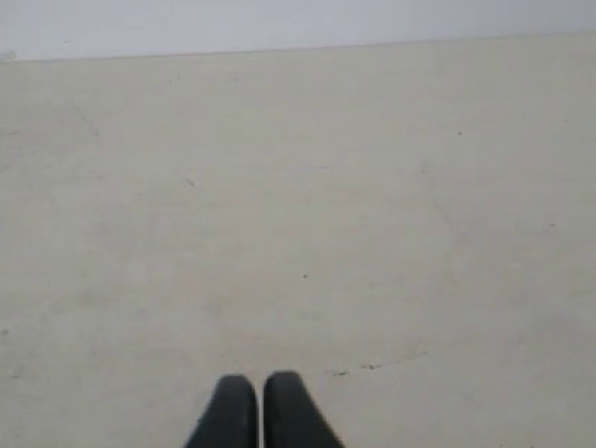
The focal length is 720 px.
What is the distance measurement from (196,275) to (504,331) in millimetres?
162

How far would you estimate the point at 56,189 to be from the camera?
1.549 ft

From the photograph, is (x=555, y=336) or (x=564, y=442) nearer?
(x=564, y=442)

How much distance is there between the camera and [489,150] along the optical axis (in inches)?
19.72

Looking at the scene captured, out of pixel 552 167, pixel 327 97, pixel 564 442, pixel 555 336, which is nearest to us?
pixel 564 442

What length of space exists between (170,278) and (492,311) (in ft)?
0.558

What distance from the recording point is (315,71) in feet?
2.034

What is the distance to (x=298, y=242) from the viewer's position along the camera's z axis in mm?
419

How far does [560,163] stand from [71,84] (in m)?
0.396

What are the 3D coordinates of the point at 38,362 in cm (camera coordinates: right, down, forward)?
(-12.5, 6.7, 34.3)

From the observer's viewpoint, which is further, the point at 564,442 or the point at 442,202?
the point at 442,202

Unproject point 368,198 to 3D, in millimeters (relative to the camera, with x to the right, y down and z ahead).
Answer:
(44, -16, 455)

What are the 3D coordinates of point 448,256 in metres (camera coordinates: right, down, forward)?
(0.083, 0.018, 0.405)

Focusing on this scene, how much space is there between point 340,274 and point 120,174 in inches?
7.14

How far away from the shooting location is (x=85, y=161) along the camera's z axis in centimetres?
50.2

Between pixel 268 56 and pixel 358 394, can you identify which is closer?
pixel 358 394

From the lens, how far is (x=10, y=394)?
32.6 centimetres

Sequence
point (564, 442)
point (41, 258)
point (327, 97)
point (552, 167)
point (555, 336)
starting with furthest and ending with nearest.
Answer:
point (327, 97), point (552, 167), point (41, 258), point (555, 336), point (564, 442)

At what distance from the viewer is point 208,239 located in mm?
422

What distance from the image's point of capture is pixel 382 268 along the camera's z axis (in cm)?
39.7

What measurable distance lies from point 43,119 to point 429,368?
37.2cm

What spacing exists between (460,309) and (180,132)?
26.2 cm

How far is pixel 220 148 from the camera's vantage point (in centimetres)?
51.3
